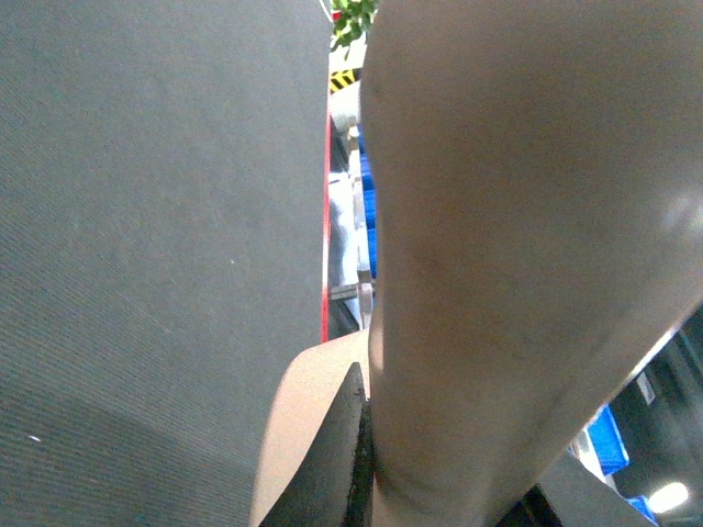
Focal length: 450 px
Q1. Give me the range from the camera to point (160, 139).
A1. It's roughly 31.0 centimetres from the lens.

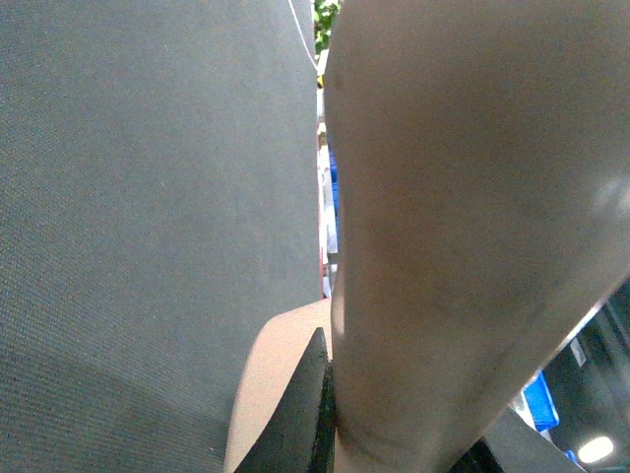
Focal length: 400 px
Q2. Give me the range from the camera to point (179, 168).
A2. It's roughly 33.5 centimetres from the lens.

